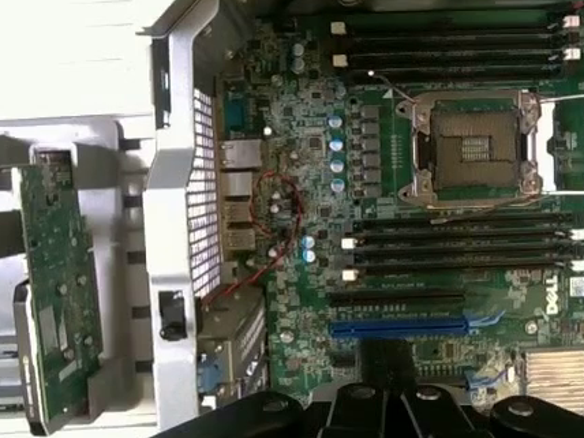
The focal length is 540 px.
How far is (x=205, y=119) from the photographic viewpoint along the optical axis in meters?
0.306

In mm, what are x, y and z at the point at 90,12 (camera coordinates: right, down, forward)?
(-143, -147, 393)

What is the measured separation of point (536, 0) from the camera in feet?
1.073

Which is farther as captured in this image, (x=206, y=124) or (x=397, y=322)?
(x=397, y=322)

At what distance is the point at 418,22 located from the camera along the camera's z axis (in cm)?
34.6

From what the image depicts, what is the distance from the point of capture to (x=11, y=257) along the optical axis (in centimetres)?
39.2

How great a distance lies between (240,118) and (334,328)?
152 mm

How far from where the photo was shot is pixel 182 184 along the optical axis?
8.40 inches

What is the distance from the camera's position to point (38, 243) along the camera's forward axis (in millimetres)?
320

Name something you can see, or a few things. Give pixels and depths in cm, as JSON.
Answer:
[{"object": "card", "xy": [57, 287], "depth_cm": 33.6}, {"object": "processor socket", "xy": [472, 149], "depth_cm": 34.6}]

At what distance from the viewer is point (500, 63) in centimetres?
34.1

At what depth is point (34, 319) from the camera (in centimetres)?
31.5

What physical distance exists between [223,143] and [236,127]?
0.024 metres

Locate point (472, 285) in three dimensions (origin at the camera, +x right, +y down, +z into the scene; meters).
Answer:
(0.122, 0.045, 0.354)

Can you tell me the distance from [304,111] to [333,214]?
7.2cm

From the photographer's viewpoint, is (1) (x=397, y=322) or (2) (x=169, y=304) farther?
(1) (x=397, y=322)

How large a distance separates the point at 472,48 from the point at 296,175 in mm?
144

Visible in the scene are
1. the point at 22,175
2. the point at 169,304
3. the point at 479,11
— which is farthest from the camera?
the point at 479,11
